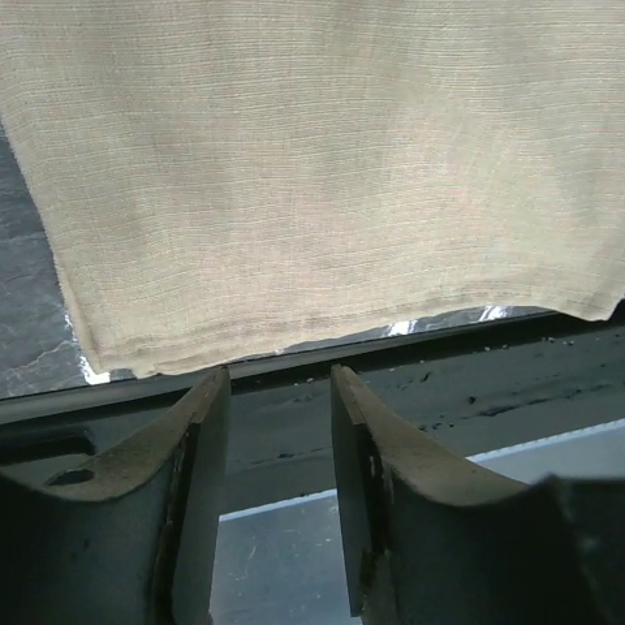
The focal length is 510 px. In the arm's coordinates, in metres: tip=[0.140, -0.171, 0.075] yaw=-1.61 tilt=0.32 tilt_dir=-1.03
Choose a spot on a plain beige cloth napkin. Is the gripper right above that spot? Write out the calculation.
Plain beige cloth napkin: at (261, 176)
Where the gripper would land: (232, 250)
Offset right in the image ~ 0.012 m
Offset up in the image ~ 0.030 m
Image right, in the arm's axes = (cos(yaw), sin(yaw)) = (cos(-1.61), sin(-1.61)) = (-0.039, -0.999)
Image up, in the arm's axes = (-sin(yaw), cos(yaw)) = (0.999, -0.039)
Move = offset right * image right + offset up * image up = 0.012 * (-0.039, -0.999) + 0.030 * (0.999, -0.039) = (0.030, -0.013) m
Target = tip + move = (0.140, -0.171) + (0.030, -0.013) = (0.170, -0.184) m
Distance to move = sqrt(0.030**2 + (-0.013)**2) = 0.033 m
Lined up (within 0.02 m)? 0.033 >= 0.02, so no
